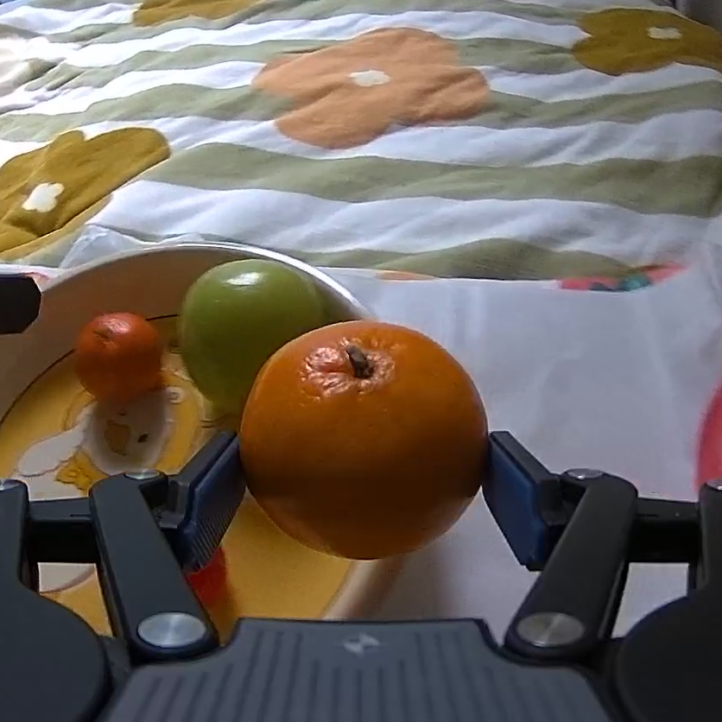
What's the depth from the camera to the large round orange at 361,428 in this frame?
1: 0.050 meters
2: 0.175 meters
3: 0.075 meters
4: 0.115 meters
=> 4
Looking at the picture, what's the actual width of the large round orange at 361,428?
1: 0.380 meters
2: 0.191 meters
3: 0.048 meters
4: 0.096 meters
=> 3
